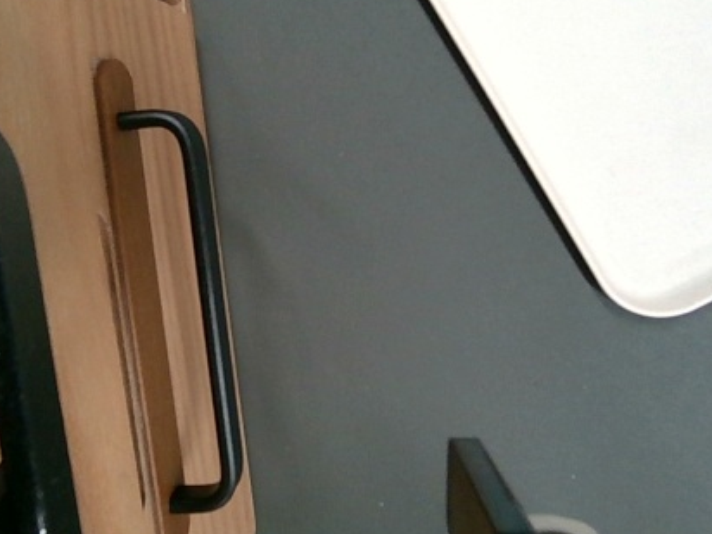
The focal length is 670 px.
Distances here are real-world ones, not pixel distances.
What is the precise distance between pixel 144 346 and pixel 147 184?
0.227ft

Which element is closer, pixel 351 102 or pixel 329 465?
pixel 351 102

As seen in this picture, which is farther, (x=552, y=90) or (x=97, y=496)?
(x=552, y=90)

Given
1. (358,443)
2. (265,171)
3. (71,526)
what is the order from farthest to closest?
(358,443) > (265,171) > (71,526)

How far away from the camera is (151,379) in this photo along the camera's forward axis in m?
0.270

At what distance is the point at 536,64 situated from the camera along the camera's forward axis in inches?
14.29

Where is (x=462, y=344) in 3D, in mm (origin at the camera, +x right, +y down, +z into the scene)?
(61, 45, 402)

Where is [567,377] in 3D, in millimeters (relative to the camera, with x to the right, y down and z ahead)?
(120, 63, 402)

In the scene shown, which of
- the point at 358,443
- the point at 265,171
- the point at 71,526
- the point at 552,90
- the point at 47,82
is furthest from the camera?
the point at 358,443

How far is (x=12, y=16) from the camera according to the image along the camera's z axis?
0.187m

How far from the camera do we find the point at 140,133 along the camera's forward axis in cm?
27.4

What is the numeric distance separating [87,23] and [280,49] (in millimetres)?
153

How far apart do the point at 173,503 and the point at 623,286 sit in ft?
0.864

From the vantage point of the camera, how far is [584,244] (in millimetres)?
382

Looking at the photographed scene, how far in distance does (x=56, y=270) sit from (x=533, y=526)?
0.159 m

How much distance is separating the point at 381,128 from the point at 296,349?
0.143 metres

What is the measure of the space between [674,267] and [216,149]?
0.870 ft

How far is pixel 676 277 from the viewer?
383 mm

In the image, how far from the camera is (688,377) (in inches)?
15.63

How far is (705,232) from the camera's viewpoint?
377mm

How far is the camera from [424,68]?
0.370m

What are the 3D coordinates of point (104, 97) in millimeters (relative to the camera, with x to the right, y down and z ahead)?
(-96, -65, 243)
